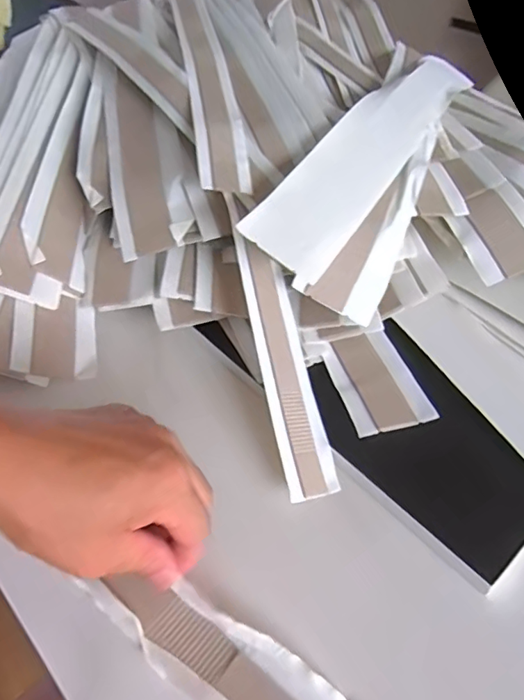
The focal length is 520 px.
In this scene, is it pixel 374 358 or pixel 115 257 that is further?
pixel 115 257

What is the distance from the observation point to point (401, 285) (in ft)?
1.403

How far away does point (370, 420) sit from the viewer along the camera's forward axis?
1.237ft

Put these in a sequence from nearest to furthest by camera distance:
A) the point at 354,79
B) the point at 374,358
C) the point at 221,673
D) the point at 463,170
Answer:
the point at 221,673, the point at 374,358, the point at 463,170, the point at 354,79

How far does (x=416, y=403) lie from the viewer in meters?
0.389

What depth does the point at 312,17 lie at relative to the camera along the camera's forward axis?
61.1 centimetres

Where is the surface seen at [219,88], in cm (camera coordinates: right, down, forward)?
(-3.7, -22.9, 46.0)

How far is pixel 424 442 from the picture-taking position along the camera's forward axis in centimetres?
37.0

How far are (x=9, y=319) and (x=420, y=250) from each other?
0.336 metres

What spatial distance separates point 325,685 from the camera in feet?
0.891

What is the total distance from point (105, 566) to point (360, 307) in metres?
0.244

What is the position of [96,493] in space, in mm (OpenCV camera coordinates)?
(-78, 67, 245)

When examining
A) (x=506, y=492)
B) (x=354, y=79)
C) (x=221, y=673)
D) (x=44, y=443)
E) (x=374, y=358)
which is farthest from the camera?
(x=354, y=79)

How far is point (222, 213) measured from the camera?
41.9cm

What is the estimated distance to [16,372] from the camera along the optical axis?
0.391m

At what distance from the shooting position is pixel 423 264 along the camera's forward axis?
1.445ft

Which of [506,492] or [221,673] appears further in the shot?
[506,492]

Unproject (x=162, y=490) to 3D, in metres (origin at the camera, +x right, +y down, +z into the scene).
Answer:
(-0.049, 0.070, 0.259)

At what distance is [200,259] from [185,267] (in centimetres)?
1.5

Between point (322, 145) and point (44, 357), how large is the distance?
10.86 inches

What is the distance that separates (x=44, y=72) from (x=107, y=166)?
189mm

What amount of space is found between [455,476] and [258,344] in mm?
163

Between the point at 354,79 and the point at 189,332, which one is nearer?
the point at 189,332
